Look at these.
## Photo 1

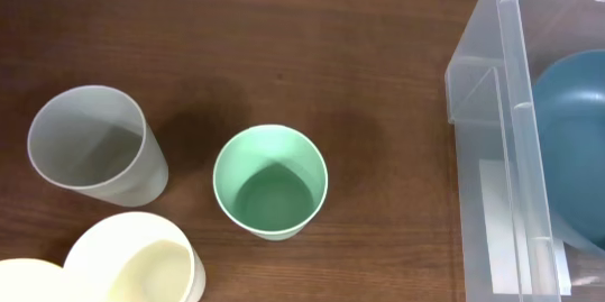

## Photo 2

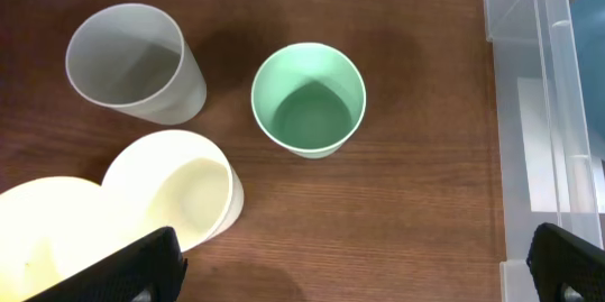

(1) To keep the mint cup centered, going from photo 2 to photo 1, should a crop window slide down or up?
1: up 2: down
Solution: 2
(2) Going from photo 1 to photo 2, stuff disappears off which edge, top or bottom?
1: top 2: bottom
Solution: 1
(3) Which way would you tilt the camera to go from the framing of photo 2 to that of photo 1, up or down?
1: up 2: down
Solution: 1
